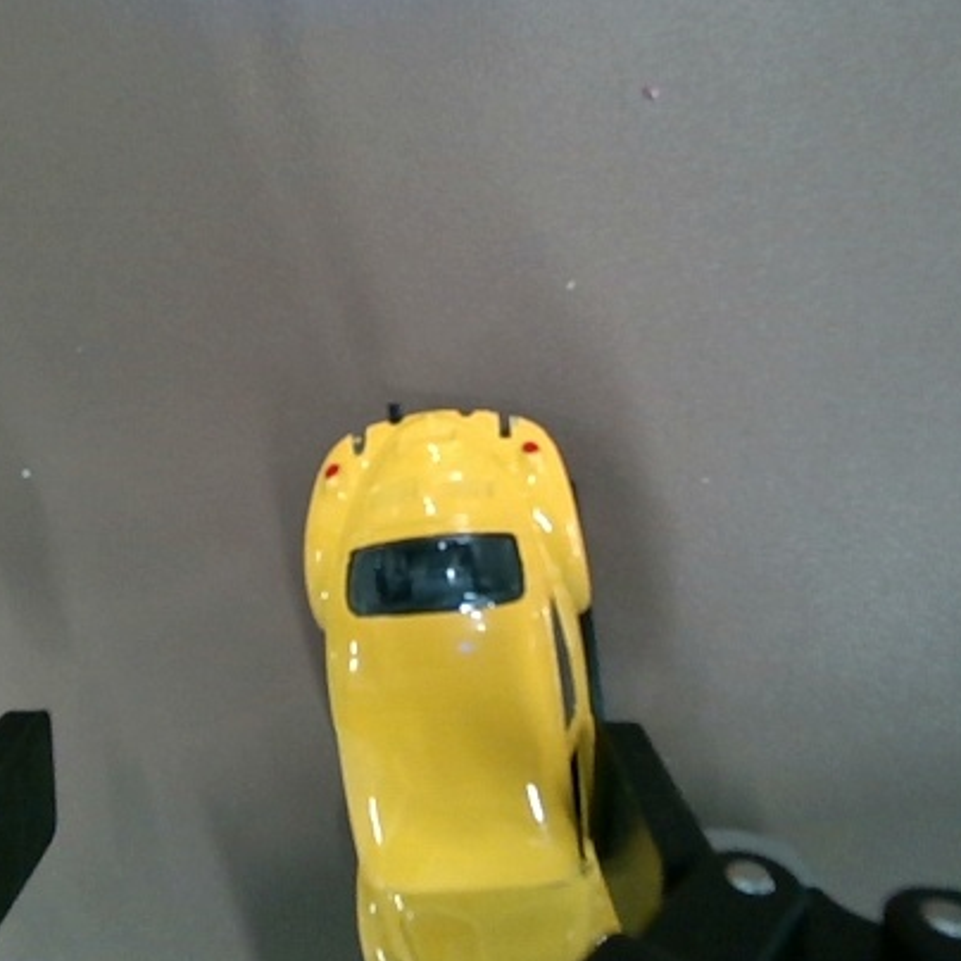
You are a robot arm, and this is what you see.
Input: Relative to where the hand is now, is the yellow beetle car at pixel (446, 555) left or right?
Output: Right
